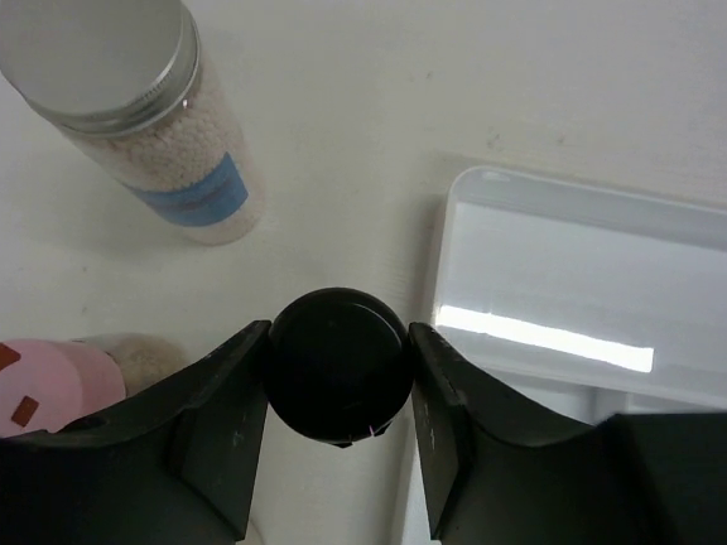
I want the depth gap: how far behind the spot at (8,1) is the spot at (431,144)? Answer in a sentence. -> I'd say 15.9 cm.
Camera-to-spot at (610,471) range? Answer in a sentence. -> The spot at (610,471) sits about 3.7 cm away.
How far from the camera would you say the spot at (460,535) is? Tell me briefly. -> 7.7 cm from the camera.
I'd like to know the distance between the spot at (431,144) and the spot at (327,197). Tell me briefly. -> Around 7.2 cm, point to point.
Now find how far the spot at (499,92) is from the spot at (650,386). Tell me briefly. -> Close to 19.8 cm.
